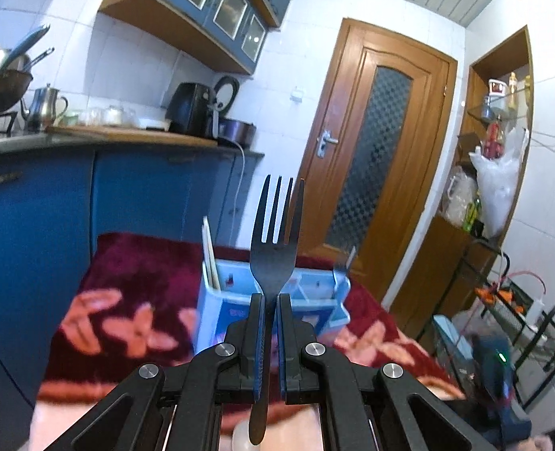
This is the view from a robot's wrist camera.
**Question:** Which has the larger distance to the camera, the blanket at (126, 267) or the spot at pixel (427, 59)?
**Answer:** The spot at pixel (427, 59)

**Question:** Estimate how far from the lens the spot at pixel (367, 431) is. I need it in centimetres. Round it. Spell it out.
**Answer:** Four centimetres

**Question:** How far does the spot at pixel (294, 84) lie from the point of view of this shot in centimetres? Round it. Spell it out.
**Answer:** One hundred forty-six centimetres

**Question:** The chopsticks at (211, 251) and the black fork at (274, 260): which of them is farther from the lens?
**Answer:** The chopsticks

**Question:** How far are the spot at pixel (294, 84) and the black fork at (274, 260) from each other in centimetres? Round it. Spell it out.
**Answer:** One hundred sixty-four centimetres

